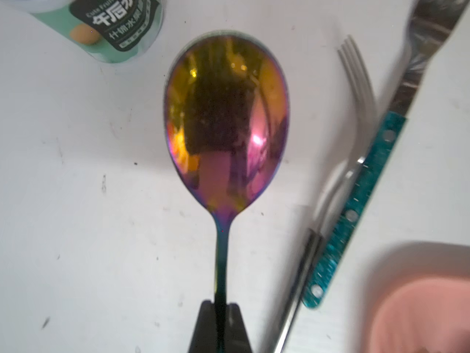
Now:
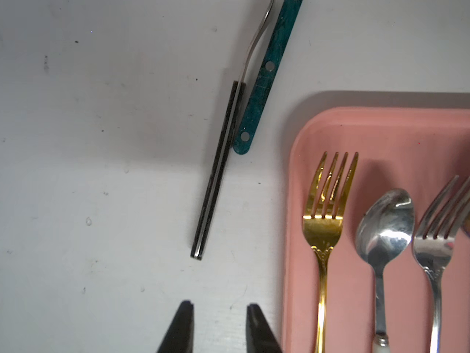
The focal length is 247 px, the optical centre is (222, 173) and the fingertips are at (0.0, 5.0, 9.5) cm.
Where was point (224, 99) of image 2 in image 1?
[293, 242]
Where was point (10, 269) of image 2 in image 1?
out of view
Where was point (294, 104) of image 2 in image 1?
[377, 253]
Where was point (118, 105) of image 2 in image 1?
[175, 234]
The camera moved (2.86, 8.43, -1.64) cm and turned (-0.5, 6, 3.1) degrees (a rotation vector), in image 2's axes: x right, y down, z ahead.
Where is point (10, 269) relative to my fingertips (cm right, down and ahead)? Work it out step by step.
Match in image 1: out of view, so can't triangulate
Estimated depth ≈ 18.5 cm
Right of the camera ≈ -15.9 cm
Down from the camera ≈ 6.8 cm
Offset = (right, down, depth) - fingertips = (-15.9, 6.8, 18.5) - (0.0, 5.0, 9.5) = (-15.9, 1.8, 9.0) cm
Would closing now pinch that exact spot? no
